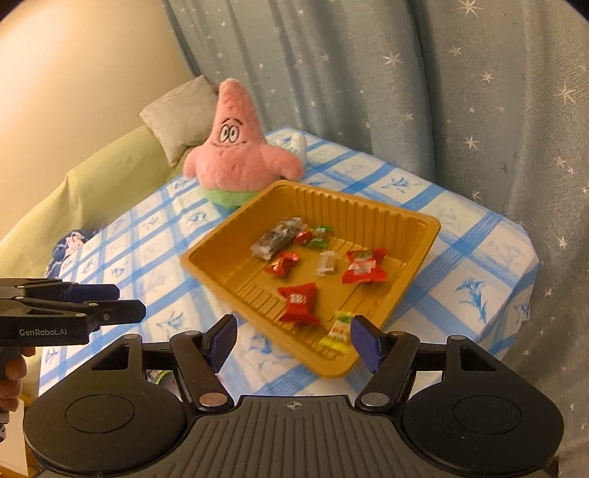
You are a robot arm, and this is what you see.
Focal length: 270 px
The distance from the camera to the grey bar @ [277, 238] is 400 millimeters.
The photo places the pink starfish plush @ [237, 158] at a depth of 437 millimeters.
The scene depth at the yellow-green candy @ [337, 331] is 283 millimeters.
For the spot at [106, 236] versus the spot at [522, 335], the deeper object is the spot at [106, 236].
